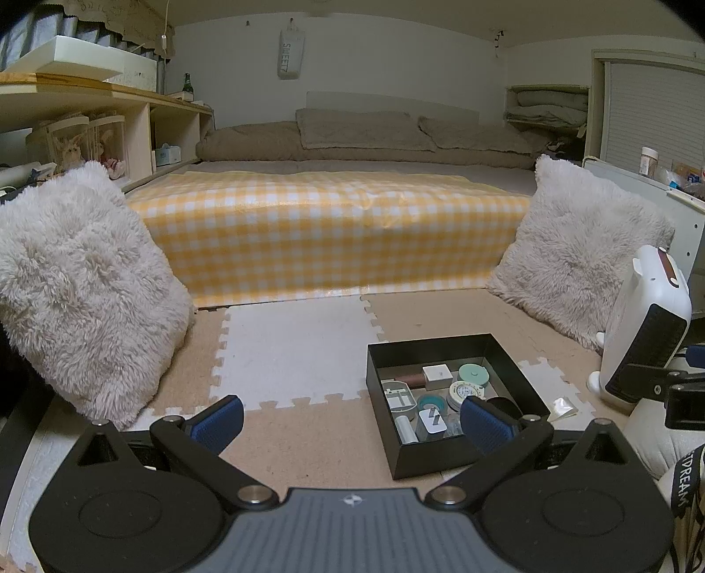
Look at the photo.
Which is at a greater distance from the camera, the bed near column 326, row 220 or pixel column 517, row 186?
Pixel column 517, row 186.
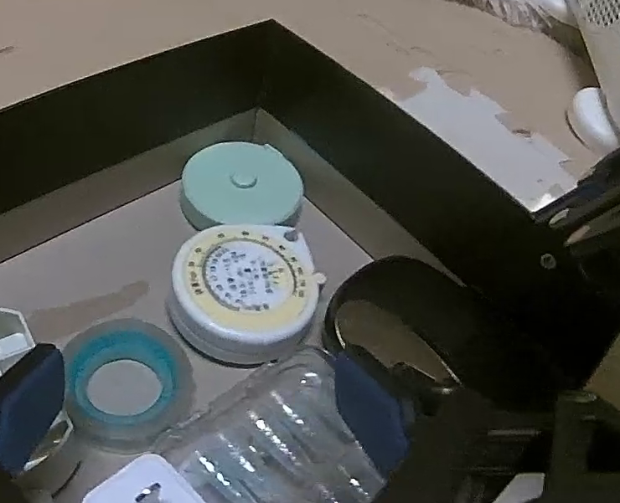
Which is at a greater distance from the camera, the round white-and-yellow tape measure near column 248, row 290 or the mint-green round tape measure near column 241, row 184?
The mint-green round tape measure.
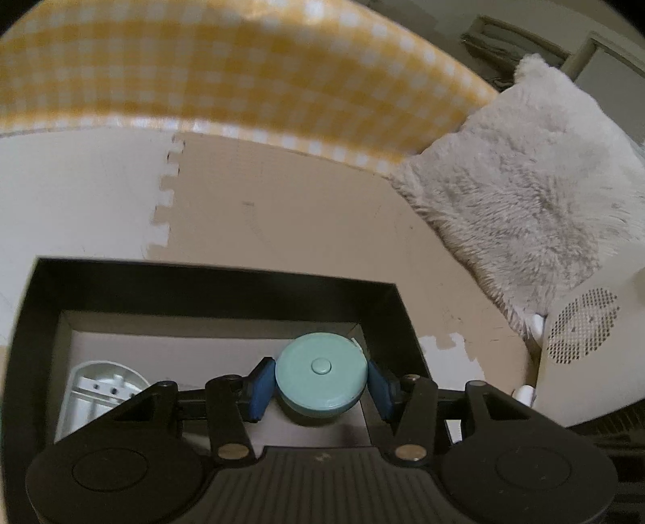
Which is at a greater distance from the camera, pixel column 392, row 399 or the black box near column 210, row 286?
The black box near column 210, row 286.
